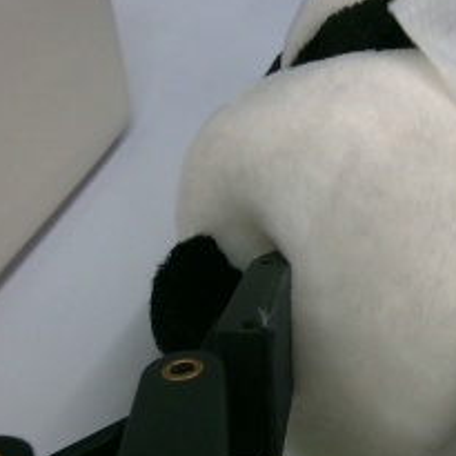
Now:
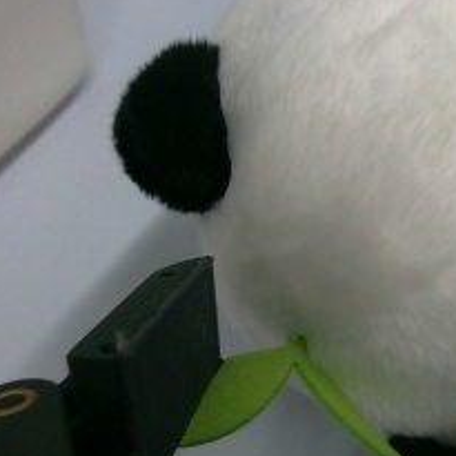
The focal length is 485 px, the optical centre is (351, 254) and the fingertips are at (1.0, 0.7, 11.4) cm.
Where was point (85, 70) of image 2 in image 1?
[128, 120]
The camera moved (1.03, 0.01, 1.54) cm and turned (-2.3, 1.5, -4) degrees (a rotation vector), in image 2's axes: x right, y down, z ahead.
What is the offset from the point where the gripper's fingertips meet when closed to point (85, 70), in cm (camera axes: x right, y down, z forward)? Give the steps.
Same point in image 1: (128, 120)
Lens distortion: small
Corrected for the turn = (128, 120) rotated by (2.3, -1.5, 4) degrees = (120, 81)
Parallax in x = 120 - 85 = 35 px
Pixels from centre = 120 - 351 = -231 px
Depth = (focal length * move right - pixels from centre * move ahead) / parallax = (485 * 1.03 - (-231) * 1.54) / 35 = (499.55 - (-355.74)) / 35 = 855.29 / 35 = 24.4 cm
Right of the camera ≈ -13.5 cm
Down from the camera ≈ -9.4 cm
Offset = (right, down, depth) - fingertips = (-13.5, -9.4, 24.4) - (1.0, 0.7, 11.4) = (-14.5, -10.1, 13.0) cm
Between the fingers? no
